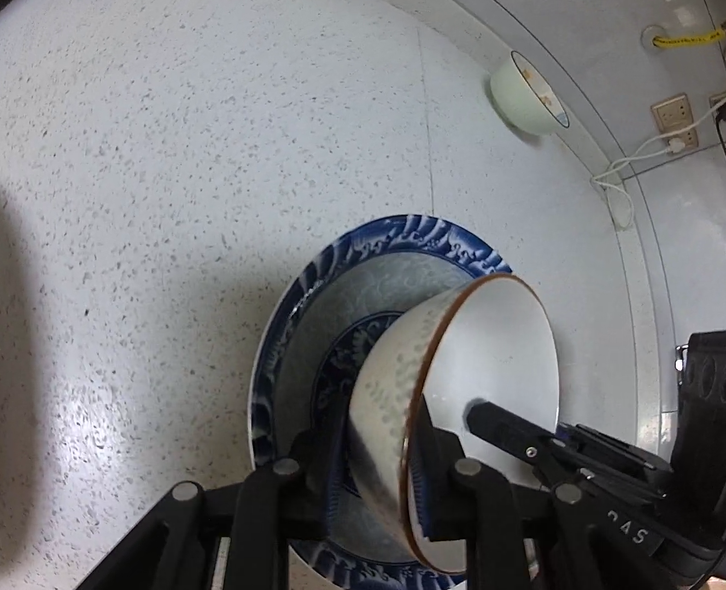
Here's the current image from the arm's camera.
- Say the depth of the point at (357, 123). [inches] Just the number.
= 8.1
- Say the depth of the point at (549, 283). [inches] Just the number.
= 11.7
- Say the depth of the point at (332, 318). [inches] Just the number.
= 5.9
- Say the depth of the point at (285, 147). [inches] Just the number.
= 6.8
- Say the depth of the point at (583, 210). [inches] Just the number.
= 16.7
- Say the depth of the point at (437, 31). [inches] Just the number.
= 12.8
